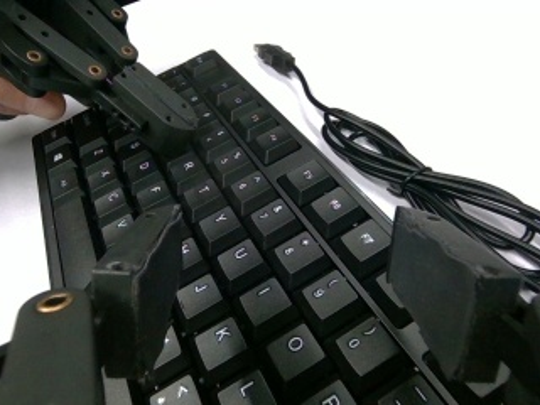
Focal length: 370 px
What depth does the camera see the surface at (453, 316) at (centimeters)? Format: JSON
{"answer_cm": 7.2}
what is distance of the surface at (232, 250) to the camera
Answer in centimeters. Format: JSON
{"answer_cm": 13.6}
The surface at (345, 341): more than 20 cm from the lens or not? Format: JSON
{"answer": false}
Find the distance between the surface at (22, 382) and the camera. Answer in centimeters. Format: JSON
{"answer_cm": 4.7}
